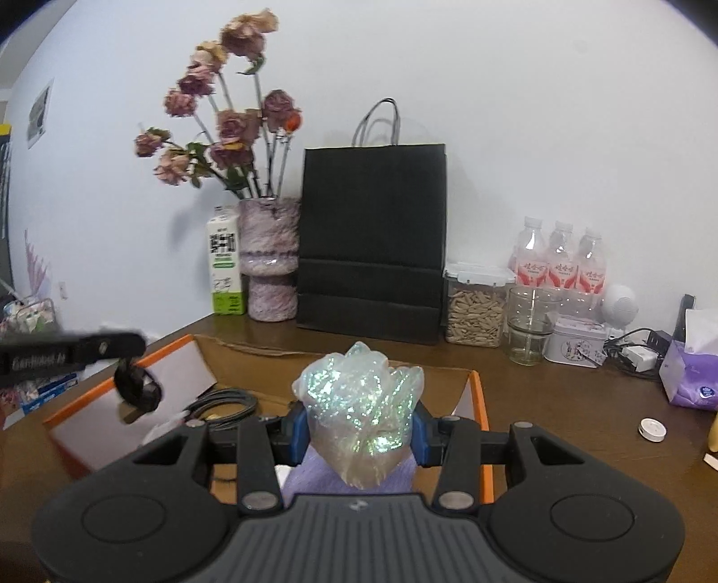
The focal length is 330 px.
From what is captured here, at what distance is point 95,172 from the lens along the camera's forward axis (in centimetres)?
83.7

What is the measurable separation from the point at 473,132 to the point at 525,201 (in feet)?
0.53

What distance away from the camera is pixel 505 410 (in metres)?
0.36

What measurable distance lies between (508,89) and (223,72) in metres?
0.67

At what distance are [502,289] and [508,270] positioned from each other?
68mm

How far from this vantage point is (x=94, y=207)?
0.88 m

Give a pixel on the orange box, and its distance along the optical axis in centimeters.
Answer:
[479, 406], 24.6 centimeters

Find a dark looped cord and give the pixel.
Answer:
[136,389]

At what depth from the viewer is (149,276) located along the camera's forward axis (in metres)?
0.88

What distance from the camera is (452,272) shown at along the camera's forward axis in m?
0.51

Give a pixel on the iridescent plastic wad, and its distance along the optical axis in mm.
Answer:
[359,411], 121 mm

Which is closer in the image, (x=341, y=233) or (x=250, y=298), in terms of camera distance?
(x=341, y=233)

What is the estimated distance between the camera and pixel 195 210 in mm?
755

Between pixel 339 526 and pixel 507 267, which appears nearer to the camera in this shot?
pixel 339 526

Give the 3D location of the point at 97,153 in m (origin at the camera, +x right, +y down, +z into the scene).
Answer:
(-0.956, -0.622, 0.809)

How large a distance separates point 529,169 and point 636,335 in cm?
39.7

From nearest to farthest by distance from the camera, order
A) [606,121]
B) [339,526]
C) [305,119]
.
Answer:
[339,526]
[606,121]
[305,119]

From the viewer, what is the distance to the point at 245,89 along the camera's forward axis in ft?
2.01

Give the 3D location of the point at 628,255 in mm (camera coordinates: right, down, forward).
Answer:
(534, -136, 493)

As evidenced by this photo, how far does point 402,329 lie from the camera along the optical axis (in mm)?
559
